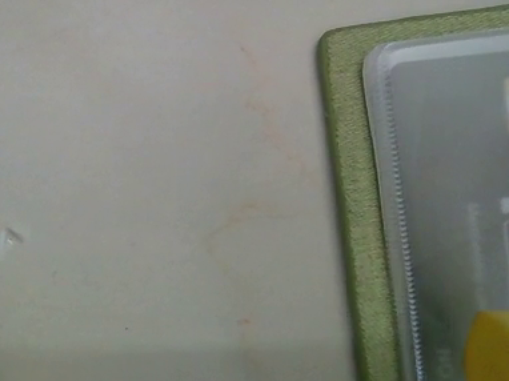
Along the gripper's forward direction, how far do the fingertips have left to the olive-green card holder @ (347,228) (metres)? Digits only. 0.021
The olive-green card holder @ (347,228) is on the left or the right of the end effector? right
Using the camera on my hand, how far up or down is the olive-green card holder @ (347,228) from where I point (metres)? up: 0.010
